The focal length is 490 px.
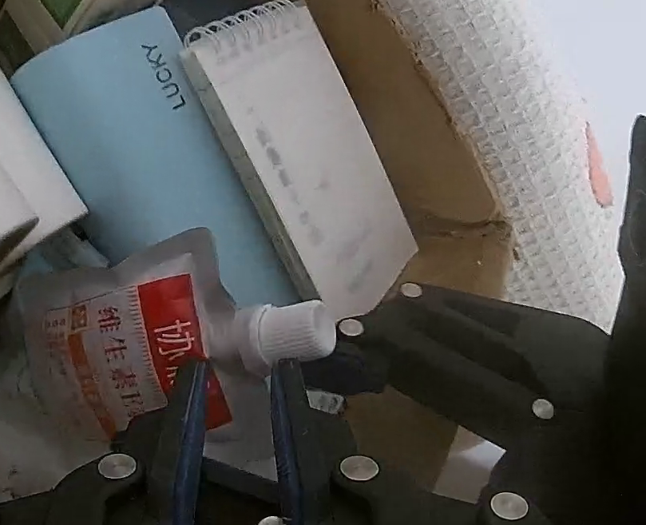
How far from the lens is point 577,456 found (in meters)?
0.100

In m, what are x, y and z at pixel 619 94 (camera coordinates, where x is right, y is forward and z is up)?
(0.163, 0.219, 0.086)

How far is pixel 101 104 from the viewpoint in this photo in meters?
0.131

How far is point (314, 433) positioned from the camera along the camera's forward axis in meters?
0.093

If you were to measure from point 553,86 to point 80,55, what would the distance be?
19.6 cm

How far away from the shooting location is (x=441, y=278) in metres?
0.210

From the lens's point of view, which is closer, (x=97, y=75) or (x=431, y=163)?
(x=97, y=75)

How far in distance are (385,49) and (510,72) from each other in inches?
2.23

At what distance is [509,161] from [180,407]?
0.584 feet

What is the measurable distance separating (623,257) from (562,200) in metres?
0.120

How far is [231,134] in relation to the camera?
0.155 meters

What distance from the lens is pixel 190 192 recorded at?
0.152m

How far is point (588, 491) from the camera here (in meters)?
0.092

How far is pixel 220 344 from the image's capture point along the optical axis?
0.128 meters

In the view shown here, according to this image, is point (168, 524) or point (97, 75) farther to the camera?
point (97, 75)

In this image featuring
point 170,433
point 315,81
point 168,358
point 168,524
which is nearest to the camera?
point 168,524

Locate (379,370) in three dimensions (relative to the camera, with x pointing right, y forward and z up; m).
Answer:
(0.016, 0.137, -0.030)
